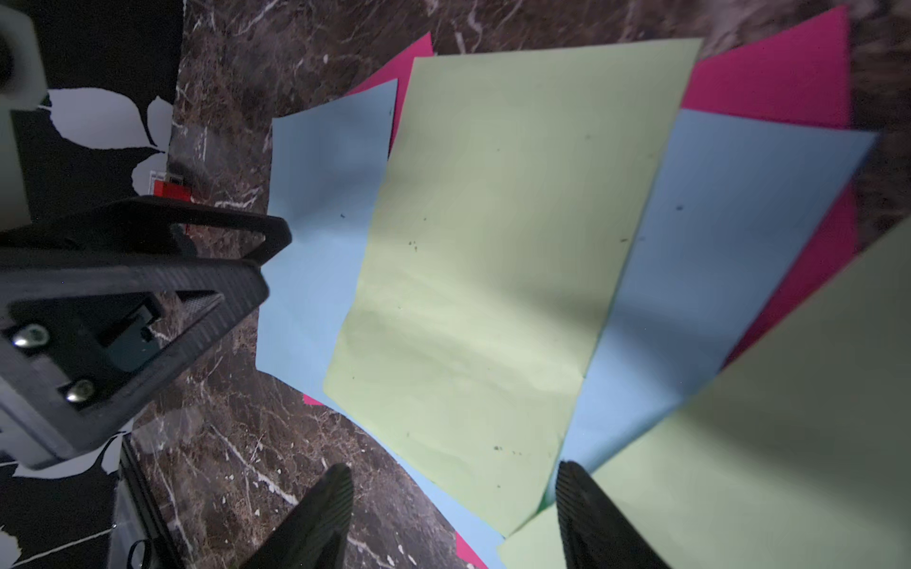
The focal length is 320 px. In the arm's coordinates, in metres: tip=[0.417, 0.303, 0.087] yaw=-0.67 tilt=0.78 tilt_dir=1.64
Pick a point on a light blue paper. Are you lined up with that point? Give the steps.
Light blue paper: at (751, 180)
Where the gripper would land, going straight down: (531, 419)
Gap right in the image ≈ 0.081 m
Gap up in the image ≈ 0.088 m
Image right, in the arm's axes = (cos(yaw), sin(yaw)) = (cos(-0.67), sin(-0.67)) = (0.784, -0.621)
Image up, in the arm's axes = (-sin(yaw), cos(yaw)) = (0.621, 0.784)
Move = gap right × image right + gap up × image up = 0.081 × (0.784, -0.621) + 0.088 × (0.621, 0.784) = (0.118, 0.019) m
New position = tip + move = (0.417, 0.303) + (0.118, 0.019) = (0.535, 0.322) m
Length of the move = √(0.118² + 0.019²) = 0.120 m
Lined up (within 0.02 m)? 0.120 ≥ 0.02, so no
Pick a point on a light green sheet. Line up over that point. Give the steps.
Light green sheet: at (770, 477)
Where the gripper would land, going straight down: (531, 419)
Gap right in the image ≈ 0.082 m
Gap up in the image ≈ -0.005 m
Image right, in the arm's axes = (cos(yaw), sin(yaw)) = (cos(-0.67), sin(-0.67)) = (0.784, -0.621)
Image up, in the arm's axes = (-sin(yaw), cos(yaw)) = (0.621, 0.784)
Move = gap right × image right + gap up × image up = 0.082 × (0.784, -0.621) + (-0.005) × (0.621, 0.784) = (0.061, -0.055) m
New position = tip + move = (0.417, 0.303) + (0.061, -0.055) = (0.478, 0.248) m
Length of the move = √(0.061² + (-0.055)²) = 0.082 m
Already lined up (within 0.02 m)? 0.082 ≥ 0.02, so no
